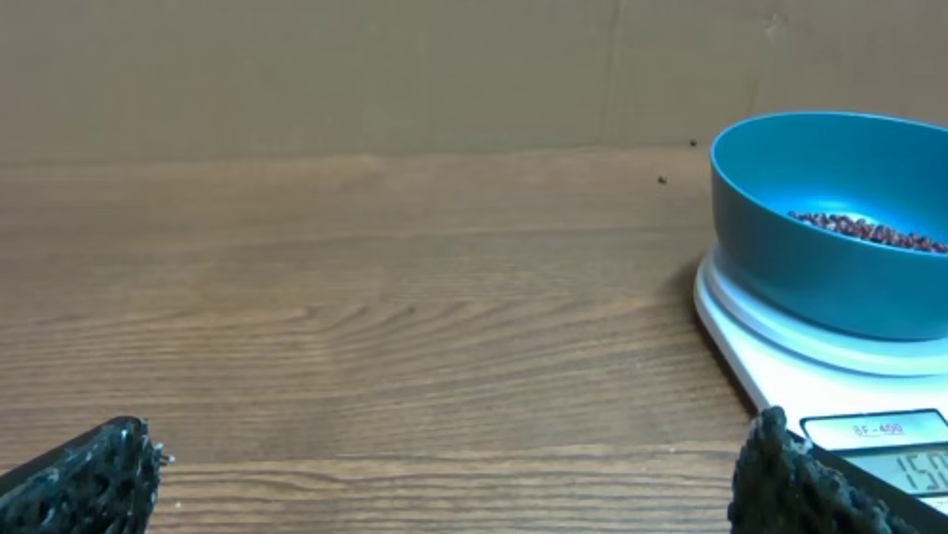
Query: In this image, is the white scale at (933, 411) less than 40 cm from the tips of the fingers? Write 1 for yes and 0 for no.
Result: 1
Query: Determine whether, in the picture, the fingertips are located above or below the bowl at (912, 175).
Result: Below
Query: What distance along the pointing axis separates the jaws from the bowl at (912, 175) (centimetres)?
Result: Around 28.2 cm
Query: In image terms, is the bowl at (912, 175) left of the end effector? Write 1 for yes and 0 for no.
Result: 0
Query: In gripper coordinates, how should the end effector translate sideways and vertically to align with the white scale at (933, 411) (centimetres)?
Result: Right 22.3 cm / down 12.7 cm
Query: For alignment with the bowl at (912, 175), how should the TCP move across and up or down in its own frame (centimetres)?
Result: Right 28.0 cm / down 6.0 cm
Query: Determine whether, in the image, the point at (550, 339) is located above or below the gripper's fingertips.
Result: Above
